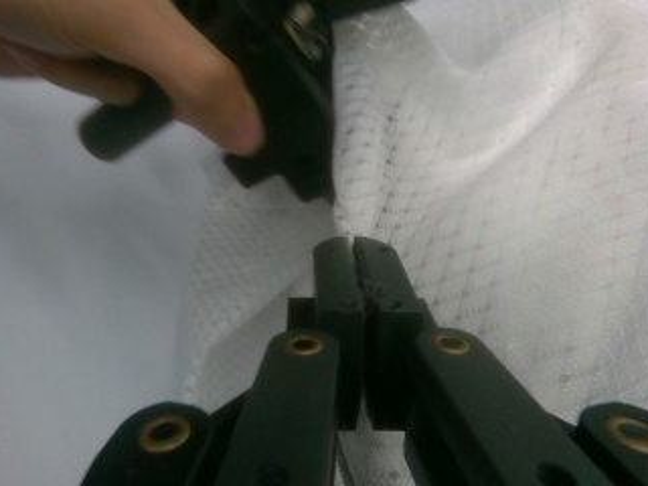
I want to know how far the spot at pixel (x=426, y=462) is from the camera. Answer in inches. 2.6 inches
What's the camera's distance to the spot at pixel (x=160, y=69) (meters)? 0.121 meters
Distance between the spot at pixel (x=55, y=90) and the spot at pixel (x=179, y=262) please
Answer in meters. 0.152 meters
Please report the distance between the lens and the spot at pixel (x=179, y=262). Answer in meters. 0.231 meters
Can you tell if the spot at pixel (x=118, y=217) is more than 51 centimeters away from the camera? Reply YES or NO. NO
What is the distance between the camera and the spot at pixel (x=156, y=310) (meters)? 0.216 meters
